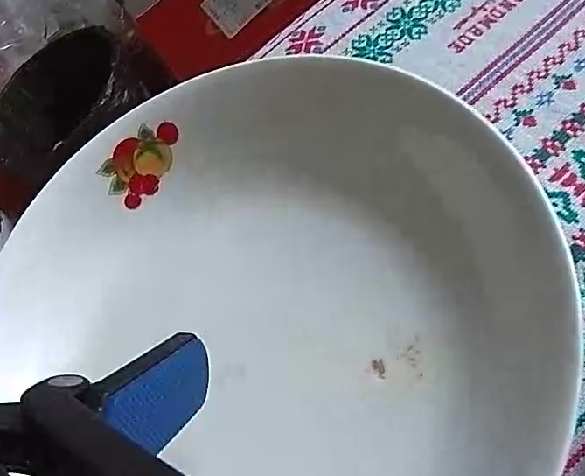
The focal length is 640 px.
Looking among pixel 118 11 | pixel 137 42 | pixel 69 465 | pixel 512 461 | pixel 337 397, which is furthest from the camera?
pixel 118 11

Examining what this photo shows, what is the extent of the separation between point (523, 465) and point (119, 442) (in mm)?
83

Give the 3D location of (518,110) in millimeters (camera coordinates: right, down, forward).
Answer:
(70, -40, 192)

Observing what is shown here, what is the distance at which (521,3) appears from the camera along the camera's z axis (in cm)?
21.2

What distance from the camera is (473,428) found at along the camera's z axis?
143 mm

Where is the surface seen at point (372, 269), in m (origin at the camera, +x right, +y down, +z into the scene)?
(0.022, 0.009, 0.180)

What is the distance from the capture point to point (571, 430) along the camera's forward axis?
4.48 inches

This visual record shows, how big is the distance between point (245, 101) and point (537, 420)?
13.2 cm

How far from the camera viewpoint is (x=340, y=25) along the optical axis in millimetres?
239

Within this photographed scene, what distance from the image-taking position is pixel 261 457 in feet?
0.559

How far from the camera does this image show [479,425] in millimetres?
142

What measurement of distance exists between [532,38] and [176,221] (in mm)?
135

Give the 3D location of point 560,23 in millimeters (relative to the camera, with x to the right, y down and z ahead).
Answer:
(90, -74, 201)

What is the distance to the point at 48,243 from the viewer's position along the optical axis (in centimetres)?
21.1

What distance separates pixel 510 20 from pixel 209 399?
16.0 centimetres

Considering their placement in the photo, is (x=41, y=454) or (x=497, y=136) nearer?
(x=41, y=454)

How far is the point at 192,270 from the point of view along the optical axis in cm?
20.8

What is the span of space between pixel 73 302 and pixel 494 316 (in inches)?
5.34

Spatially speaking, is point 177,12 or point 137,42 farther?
point 137,42

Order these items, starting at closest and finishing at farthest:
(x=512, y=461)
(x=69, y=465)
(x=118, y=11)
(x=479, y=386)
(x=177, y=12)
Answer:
1. (x=69, y=465)
2. (x=512, y=461)
3. (x=479, y=386)
4. (x=177, y=12)
5. (x=118, y=11)

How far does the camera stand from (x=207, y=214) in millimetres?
213

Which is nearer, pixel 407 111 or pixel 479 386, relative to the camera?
pixel 479 386
